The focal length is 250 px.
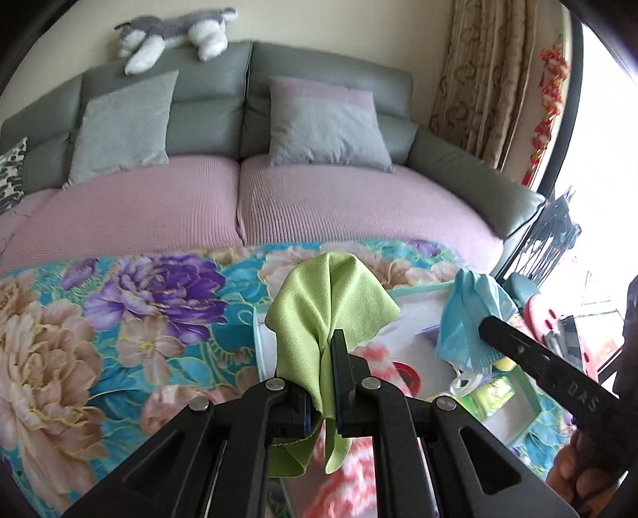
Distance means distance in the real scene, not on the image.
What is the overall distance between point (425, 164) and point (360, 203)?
605mm

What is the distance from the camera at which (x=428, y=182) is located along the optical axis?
2.568 ft

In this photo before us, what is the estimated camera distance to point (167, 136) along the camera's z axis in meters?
0.604

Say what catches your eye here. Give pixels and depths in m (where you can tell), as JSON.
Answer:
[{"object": "grey sofa", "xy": [327, 75], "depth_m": 0.736}, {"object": "curtain", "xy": [478, 80]}, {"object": "flowery blanket", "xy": [119, 318], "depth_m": 0.215}, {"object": "lime green cloth", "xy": [330, 295], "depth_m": 0.122}]

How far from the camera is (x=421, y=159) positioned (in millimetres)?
912

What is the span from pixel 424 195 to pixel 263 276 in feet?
1.821

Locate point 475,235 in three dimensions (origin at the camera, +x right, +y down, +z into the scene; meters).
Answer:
(0.450, -0.112, 0.594)

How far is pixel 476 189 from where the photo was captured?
718mm

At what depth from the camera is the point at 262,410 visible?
6.4cm

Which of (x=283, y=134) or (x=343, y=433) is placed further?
(x=283, y=134)

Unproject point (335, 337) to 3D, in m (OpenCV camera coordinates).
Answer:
(0.008, 0.028, 0.106)

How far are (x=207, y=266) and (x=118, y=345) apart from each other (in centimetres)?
15.9

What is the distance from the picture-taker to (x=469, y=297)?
16.3cm

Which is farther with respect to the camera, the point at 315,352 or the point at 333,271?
the point at 333,271

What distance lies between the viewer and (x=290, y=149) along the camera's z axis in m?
0.631

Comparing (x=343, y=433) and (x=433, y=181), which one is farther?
(x=433, y=181)

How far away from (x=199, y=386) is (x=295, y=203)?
390 mm

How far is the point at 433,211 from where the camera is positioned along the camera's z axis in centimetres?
58.1
